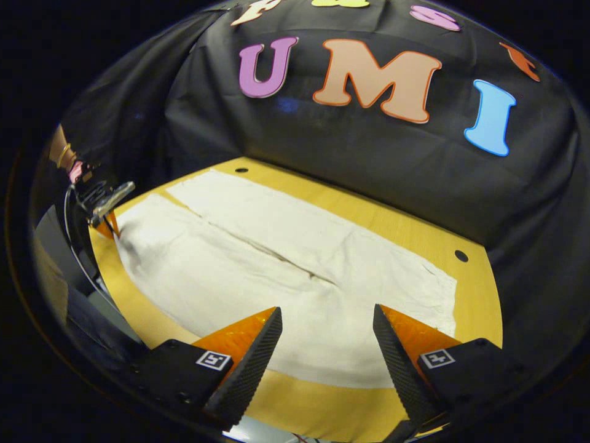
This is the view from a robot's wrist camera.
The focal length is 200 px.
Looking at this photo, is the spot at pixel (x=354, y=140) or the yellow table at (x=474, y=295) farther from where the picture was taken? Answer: The spot at pixel (x=354, y=140) is the more distant one.
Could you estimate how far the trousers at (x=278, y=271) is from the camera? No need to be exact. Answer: It's about 34 centimetres away.
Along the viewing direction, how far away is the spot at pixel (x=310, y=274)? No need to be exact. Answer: Around 34 centimetres.
